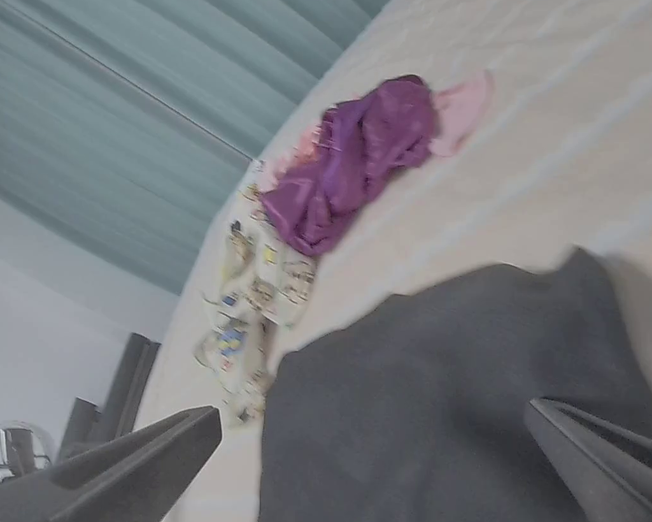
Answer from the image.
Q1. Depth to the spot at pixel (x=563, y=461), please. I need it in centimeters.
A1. About 6.3 cm from the camera.

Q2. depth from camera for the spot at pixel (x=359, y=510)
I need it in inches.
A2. 6.0 in, roughly.

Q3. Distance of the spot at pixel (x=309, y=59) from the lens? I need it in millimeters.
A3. Roughly 1430 mm.

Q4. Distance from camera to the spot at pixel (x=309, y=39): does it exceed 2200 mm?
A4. no

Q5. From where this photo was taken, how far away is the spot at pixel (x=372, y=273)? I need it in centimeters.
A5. Around 30.3 cm.

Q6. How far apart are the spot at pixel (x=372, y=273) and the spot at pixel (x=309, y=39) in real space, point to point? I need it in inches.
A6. Best guess: 58.5 in.

